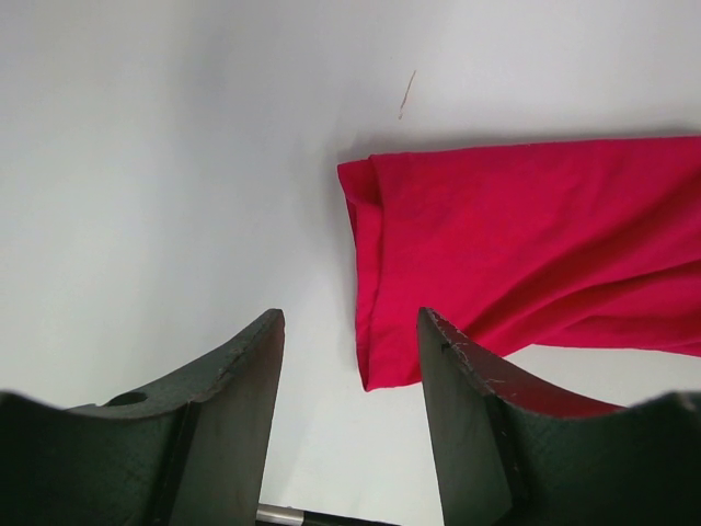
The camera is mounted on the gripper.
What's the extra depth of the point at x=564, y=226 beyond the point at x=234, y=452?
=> 159 mm
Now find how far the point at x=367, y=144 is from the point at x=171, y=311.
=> 155 mm
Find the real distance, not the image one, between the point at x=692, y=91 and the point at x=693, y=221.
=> 75 mm
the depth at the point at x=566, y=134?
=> 243 mm
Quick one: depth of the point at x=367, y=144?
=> 236 mm
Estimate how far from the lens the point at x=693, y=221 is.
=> 249 mm
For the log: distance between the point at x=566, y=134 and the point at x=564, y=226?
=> 53 mm
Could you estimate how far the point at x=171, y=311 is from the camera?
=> 261 mm
